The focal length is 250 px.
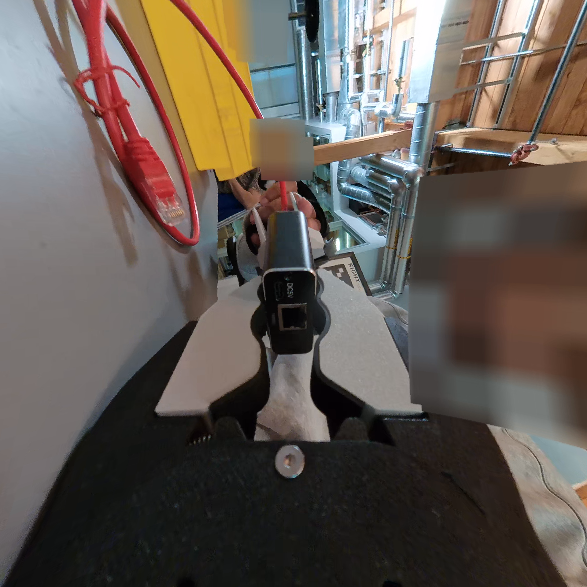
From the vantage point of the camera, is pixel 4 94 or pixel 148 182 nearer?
pixel 4 94

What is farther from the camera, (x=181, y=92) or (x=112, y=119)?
(x=181, y=92)

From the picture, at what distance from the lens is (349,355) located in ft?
0.26

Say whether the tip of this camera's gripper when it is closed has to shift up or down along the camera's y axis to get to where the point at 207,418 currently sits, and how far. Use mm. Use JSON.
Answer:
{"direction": "down", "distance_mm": 41}

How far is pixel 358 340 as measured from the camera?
0.08 m

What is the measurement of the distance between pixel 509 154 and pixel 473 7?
164.5 centimetres

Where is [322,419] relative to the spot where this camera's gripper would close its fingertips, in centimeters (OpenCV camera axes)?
(3.5, 15.5, 14.2)

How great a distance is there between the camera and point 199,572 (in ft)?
0.12

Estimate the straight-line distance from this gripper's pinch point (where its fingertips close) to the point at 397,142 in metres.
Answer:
3.51

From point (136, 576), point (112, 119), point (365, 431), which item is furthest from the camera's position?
point (112, 119)

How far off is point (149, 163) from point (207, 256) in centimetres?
16.1

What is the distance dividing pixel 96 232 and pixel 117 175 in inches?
1.72

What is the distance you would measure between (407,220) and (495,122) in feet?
4.11

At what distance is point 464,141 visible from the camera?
8.165ft

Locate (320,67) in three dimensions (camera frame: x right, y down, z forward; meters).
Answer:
(0.493, -4.077, 4.441)

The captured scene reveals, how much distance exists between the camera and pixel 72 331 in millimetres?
67

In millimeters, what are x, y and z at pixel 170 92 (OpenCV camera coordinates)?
(-157, -258, 315)

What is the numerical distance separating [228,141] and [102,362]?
0.37m

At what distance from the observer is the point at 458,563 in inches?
1.50

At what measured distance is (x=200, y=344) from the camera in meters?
0.08

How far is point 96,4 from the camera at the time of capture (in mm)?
103

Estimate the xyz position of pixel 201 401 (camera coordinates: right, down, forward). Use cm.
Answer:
(-2.4, 2.9, 6.5)

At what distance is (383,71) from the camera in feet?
11.71

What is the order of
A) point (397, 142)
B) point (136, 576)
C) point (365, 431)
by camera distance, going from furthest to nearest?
point (397, 142) → point (365, 431) → point (136, 576)

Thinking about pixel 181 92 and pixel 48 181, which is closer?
pixel 48 181

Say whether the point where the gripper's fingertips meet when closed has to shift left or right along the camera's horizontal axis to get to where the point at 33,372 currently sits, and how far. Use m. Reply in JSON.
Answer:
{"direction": "left", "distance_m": 0.055}

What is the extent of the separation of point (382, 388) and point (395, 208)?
126.43 inches
